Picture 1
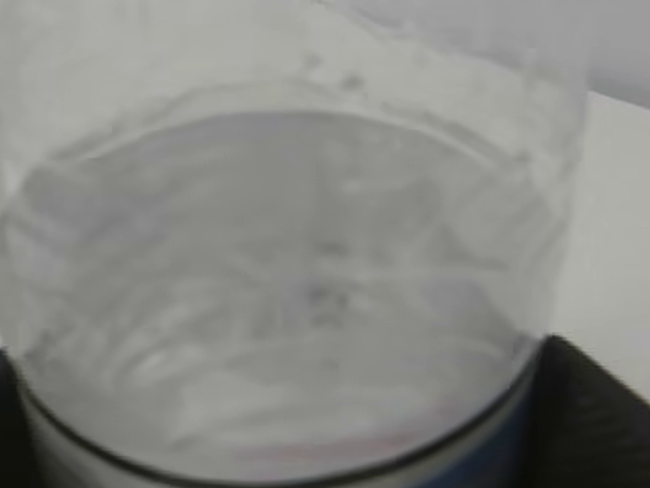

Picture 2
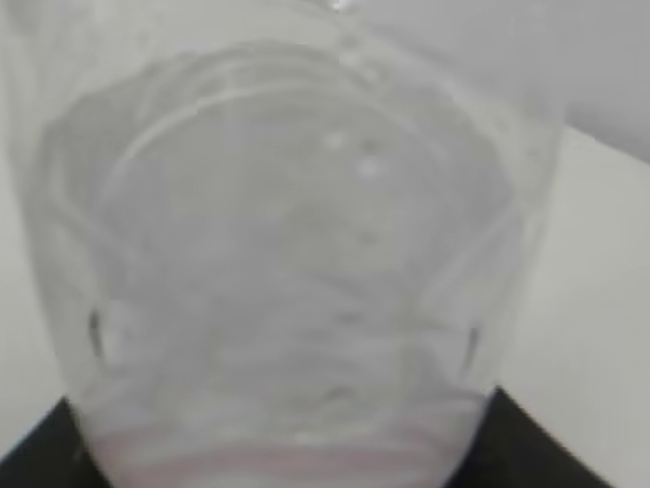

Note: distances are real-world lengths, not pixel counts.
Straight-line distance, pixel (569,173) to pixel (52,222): 23.7 cm.
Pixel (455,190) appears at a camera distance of 38.3 cm.
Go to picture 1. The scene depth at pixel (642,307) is 30.7 cm.
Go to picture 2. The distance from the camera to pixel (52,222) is 34.1 cm.
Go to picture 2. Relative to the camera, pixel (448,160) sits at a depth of 40.1 cm.
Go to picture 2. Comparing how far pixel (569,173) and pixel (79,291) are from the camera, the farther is pixel (569,173).
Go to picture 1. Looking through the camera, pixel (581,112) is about 39.9 cm away.
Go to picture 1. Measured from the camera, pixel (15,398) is 10.4 cm away.
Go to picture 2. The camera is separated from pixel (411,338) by 31.5 cm.
